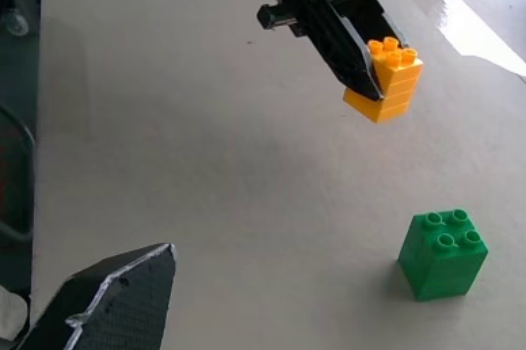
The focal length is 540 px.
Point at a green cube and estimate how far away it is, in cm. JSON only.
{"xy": [443, 253], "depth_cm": 25.5}
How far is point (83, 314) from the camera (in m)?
0.07
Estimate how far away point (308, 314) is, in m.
0.26
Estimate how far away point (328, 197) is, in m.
0.32
